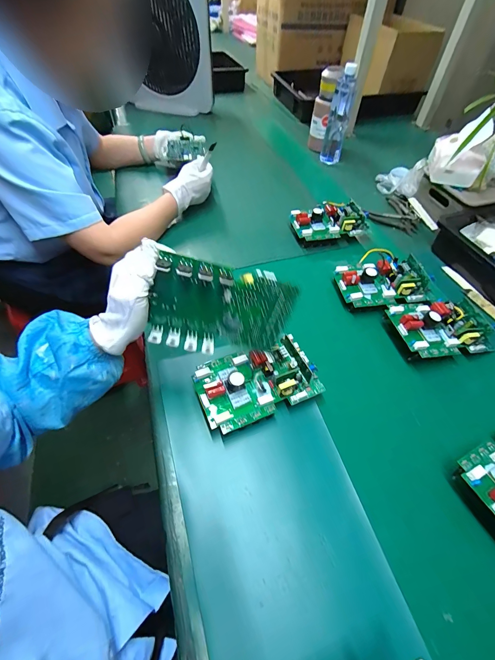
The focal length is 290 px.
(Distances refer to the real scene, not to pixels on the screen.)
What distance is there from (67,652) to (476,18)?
5.539 ft

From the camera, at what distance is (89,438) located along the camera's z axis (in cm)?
111.0

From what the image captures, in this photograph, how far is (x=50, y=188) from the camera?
532 millimetres

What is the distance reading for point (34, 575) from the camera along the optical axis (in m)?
0.232

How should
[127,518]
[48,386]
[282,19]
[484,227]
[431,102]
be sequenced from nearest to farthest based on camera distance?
[48,386]
[127,518]
[484,227]
[431,102]
[282,19]

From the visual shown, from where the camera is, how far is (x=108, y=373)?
14.26 inches

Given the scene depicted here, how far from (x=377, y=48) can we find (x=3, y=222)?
55.54 inches

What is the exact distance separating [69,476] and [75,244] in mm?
904

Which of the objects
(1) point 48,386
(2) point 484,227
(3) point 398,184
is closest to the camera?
(1) point 48,386

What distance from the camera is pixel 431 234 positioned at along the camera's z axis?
0.747 metres

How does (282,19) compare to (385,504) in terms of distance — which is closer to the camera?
(385,504)

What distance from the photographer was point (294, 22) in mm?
1296

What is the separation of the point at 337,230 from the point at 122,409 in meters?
1.001

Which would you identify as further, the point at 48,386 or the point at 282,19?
the point at 282,19

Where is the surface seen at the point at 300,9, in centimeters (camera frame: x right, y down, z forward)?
(21.7, -131.4, 126.9)

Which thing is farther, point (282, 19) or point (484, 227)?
point (282, 19)

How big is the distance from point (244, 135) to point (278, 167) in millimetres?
189

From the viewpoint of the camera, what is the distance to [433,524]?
47.7 cm

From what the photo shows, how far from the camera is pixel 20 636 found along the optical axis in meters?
0.209

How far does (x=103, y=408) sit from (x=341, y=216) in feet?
3.544

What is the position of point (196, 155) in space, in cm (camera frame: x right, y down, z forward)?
(-12.4, -42.3, 73.4)

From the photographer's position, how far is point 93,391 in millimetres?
356

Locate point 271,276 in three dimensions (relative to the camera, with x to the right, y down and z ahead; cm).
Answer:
(2.7, -6.1, 34.2)
